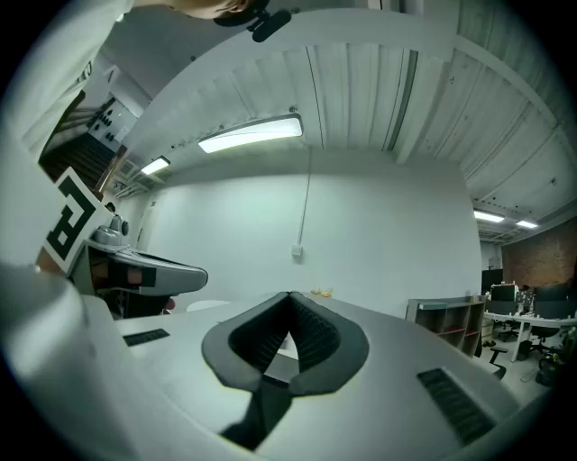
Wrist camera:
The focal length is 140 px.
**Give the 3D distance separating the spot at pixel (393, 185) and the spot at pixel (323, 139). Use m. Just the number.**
0.95

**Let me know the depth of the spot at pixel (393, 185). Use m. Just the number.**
1.18

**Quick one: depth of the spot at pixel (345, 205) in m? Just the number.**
1.25

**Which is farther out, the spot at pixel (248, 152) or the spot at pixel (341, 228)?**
spot at pixel (248, 152)

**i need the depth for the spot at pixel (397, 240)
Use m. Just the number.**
1.01

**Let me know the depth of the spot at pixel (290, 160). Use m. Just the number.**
1.65

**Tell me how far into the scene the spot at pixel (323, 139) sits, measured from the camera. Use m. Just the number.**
1.44

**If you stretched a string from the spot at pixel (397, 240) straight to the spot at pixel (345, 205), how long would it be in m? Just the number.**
0.57

